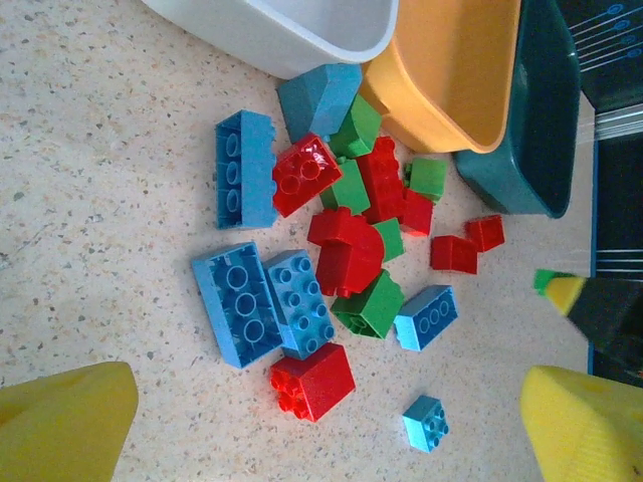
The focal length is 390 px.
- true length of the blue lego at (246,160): 2.5in.
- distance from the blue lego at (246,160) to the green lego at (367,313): 5.1in.
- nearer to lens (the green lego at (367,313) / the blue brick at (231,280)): The blue brick.
